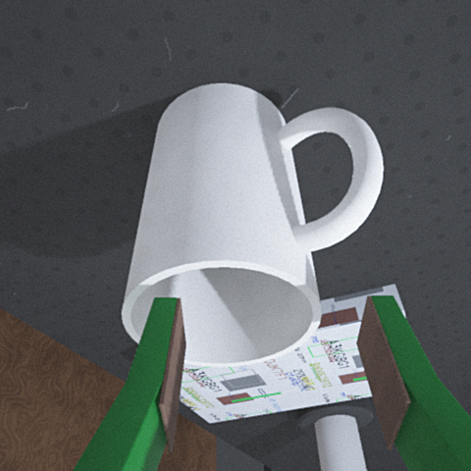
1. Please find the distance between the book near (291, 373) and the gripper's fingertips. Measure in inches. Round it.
11
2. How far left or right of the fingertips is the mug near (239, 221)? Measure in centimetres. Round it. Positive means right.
-1
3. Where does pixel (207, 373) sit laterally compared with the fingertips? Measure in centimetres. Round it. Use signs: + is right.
-4
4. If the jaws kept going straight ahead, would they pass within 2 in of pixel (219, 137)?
Yes.
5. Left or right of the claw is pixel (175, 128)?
left
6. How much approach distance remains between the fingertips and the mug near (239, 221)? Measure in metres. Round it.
0.02
